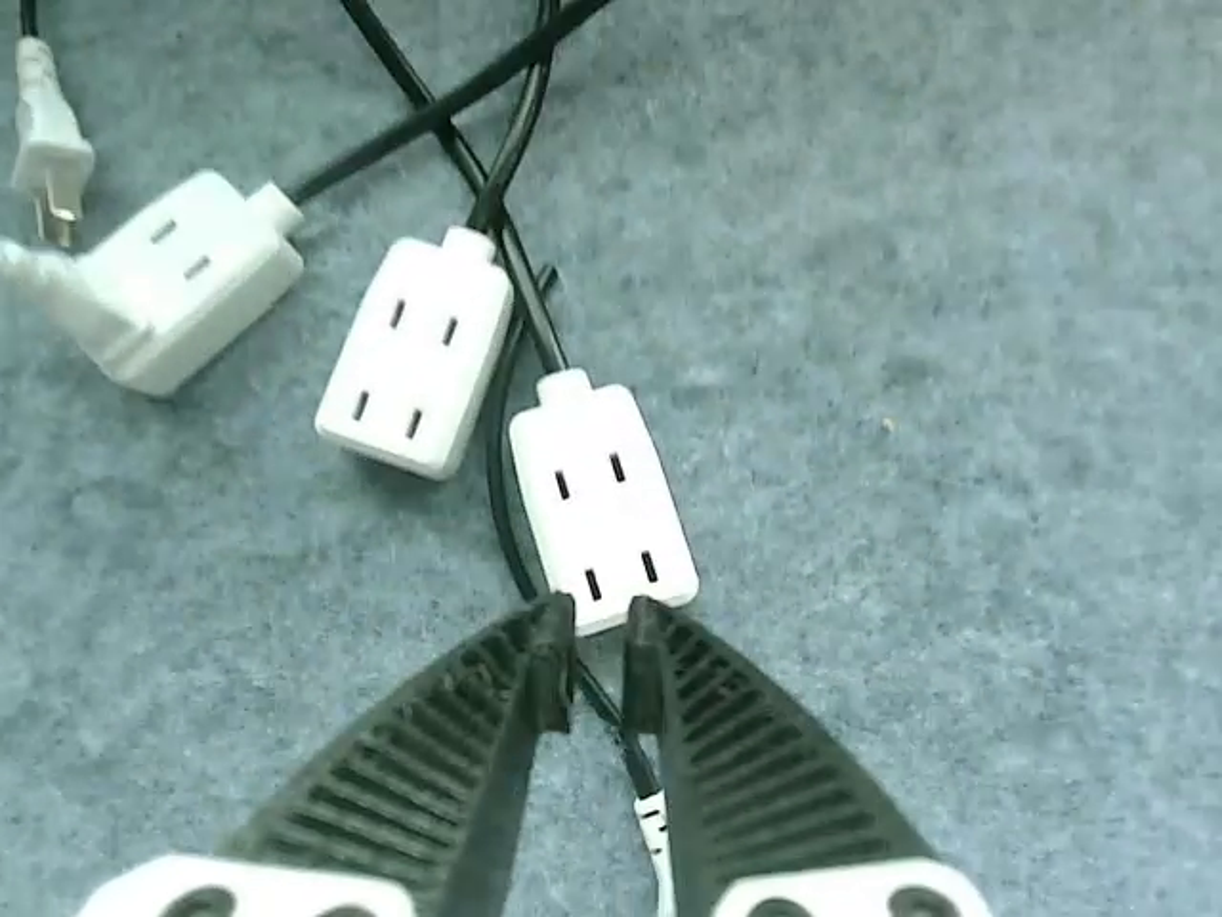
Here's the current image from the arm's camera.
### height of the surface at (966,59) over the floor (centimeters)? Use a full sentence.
Measured up from the floor, the surface at (966,59) is at 0 centimetres.

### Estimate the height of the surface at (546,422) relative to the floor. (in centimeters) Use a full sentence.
Measured up from the floor, the surface at (546,422) is at 2 centimetres.

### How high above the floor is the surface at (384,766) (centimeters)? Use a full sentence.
Measured up from the floor, the surface at (384,766) is at 10 centimetres.

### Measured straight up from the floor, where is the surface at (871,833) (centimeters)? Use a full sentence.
The surface at (871,833) is 11 centimetres above the floor.

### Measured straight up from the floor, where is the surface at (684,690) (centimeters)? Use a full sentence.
Measured up from the floor, the surface at (684,690) is at 8 centimetres.

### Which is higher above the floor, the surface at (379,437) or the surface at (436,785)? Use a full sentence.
The one that's higher is the surface at (436,785).

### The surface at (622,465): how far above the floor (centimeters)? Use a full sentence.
Relative to the floor, the height of the surface at (622,465) is 2 centimetres.

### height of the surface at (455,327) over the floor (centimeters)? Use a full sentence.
Relative to the floor, the height of the surface at (455,327) is 2 centimetres.

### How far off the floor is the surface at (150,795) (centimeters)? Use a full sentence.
Relative to the floor, the height of the surface at (150,795) is 0 centimetres.

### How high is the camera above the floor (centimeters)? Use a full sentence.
The lens's height over the floor is 19 centimetres.

